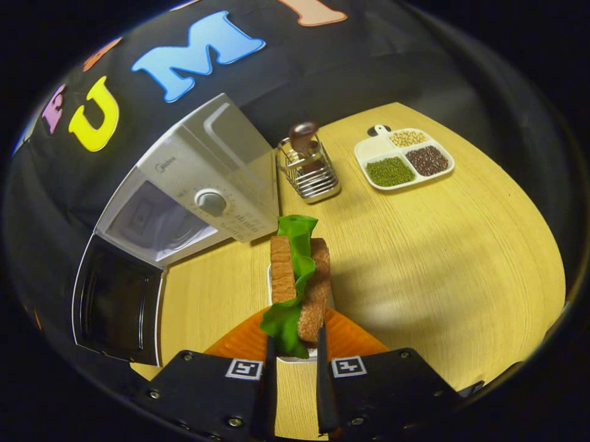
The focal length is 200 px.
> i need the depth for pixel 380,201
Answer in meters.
approximately 0.278m
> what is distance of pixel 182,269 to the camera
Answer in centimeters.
approximately 45.1cm
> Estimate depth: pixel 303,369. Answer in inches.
approximately 7.2in
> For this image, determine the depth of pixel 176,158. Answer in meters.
approximately 0.189m
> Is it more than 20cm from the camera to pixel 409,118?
yes
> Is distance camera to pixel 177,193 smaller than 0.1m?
no
